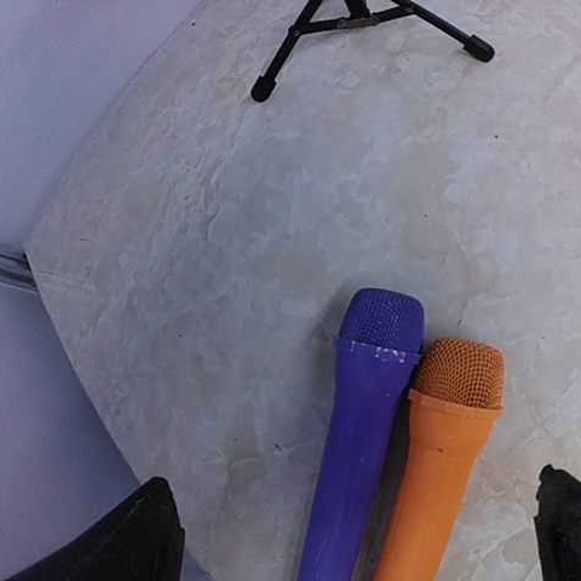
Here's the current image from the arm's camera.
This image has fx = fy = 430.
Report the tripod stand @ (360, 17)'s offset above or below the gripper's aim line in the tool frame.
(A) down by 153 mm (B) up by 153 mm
B
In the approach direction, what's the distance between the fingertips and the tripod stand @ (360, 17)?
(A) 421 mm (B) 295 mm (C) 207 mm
B
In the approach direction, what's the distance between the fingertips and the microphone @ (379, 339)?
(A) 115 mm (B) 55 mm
A
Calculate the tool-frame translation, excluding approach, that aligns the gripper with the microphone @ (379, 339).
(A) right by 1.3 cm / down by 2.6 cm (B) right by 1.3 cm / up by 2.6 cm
A
